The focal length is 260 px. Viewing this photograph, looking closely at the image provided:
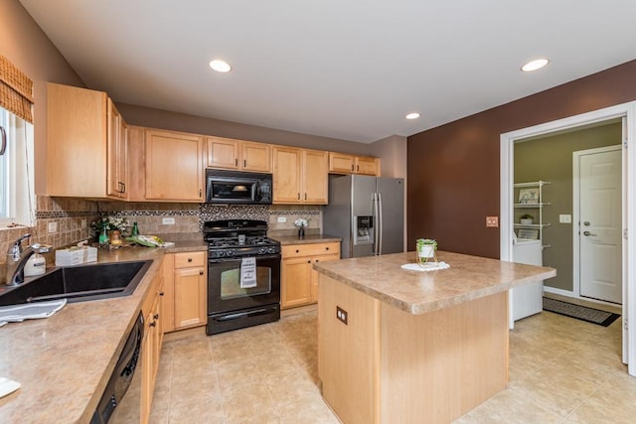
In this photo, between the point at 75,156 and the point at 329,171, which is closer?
the point at 75,156

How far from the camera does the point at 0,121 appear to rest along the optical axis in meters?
1.48

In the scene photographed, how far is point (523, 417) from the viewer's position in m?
1.64

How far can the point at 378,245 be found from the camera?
140 inches

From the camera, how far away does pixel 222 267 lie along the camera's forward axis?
2721 millimetres

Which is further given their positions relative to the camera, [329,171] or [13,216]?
[329,171]

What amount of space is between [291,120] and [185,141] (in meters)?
1.26

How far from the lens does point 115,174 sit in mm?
2113

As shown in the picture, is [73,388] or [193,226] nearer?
[73,388]

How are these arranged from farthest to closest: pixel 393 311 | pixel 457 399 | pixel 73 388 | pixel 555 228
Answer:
1. pixel 555 228
2. pixel 457 399
3. pixel 393 311
4. pixel 73 388

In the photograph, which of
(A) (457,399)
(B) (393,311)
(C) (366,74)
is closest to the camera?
(B) (393,311)

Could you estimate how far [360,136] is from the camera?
405 centimetres

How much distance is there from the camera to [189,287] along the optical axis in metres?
2.61

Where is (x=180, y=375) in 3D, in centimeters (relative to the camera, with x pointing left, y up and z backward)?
(107, -127, -205)

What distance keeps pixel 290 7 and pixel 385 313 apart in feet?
5.78

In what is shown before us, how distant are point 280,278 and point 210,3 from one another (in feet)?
8.31

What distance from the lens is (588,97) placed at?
2258 millimetres

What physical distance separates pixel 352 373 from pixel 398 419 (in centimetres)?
32

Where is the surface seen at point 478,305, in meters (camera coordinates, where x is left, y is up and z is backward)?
(-1.05, -0.61, -1.73)

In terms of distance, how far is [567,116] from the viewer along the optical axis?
2.37m

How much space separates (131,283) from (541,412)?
8.43 feet

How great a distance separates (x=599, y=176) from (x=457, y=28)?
3.58 meters

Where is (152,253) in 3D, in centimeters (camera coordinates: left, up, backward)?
(138, -35, -221)
